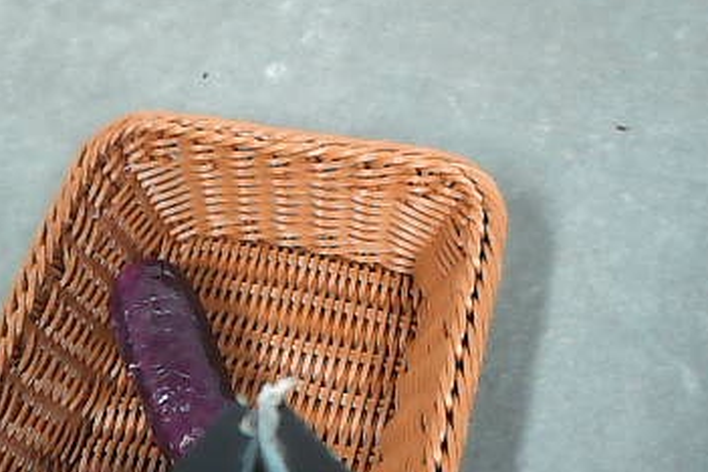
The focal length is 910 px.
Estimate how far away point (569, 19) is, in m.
0.497
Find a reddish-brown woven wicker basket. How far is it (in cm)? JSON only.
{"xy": [448, 293], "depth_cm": 37.0}
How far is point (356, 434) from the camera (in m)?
0.389
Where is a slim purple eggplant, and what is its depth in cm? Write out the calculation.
Location: (168, 354)
Endpoints: (127, 371), (212, 338)
Apparent span = √((212 − 127)² + (371 − 338)²) = 91 px
Real span ≈ 3.8 cm
Distance from the camera = focal length × real span / apparent span = 910 × 3.8 / 91 = 38.0 cm
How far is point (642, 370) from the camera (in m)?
0.395
